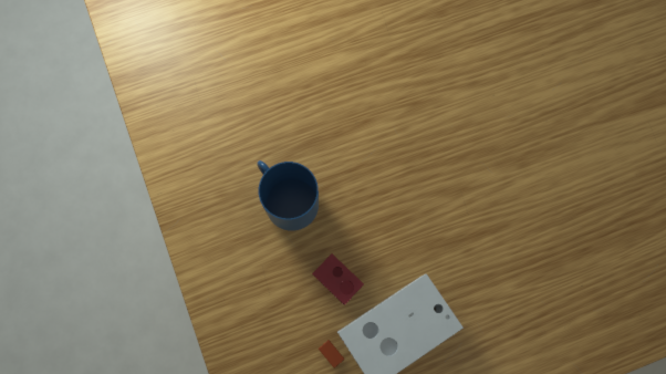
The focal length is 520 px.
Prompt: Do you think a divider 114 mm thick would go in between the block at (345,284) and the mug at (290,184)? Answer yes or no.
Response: no

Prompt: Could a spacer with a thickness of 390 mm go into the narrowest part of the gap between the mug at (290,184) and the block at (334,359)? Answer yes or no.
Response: no

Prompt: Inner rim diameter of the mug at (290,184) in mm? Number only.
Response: 94

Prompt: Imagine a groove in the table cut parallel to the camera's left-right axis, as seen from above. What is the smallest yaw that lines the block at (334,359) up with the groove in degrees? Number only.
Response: 50

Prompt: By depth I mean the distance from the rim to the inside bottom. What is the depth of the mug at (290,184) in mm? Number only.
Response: 100

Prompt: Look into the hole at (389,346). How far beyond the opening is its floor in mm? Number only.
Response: 10

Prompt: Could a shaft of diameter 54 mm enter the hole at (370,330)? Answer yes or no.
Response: no

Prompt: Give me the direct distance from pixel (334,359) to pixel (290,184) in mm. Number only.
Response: 324

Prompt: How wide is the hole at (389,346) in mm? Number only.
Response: 30

